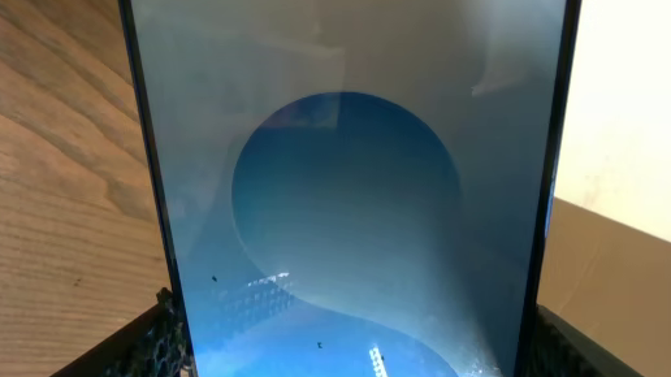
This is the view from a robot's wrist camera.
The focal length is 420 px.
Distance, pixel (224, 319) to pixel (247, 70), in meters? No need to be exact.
0.05 m
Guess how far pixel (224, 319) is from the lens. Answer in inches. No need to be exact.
4 in
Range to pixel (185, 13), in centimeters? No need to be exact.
7 cm
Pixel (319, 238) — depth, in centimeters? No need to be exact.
8 cm
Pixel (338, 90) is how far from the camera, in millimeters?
71 mm
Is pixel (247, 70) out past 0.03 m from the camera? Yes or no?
Yes
